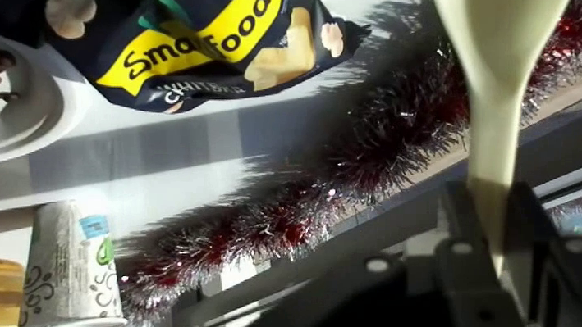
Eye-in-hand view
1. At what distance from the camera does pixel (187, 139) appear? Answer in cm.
It's roughly 49.1 cm from the lens.
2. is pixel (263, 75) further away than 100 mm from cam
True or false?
True.
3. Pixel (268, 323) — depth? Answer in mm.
Maybe 104 mm.
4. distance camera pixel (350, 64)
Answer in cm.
It's roughly 40.1 cm from the lens.
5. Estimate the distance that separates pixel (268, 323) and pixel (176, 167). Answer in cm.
Straight line: 45.5 cm.
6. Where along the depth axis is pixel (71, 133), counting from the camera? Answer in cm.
It's roughly 45.1 cm from the lens.
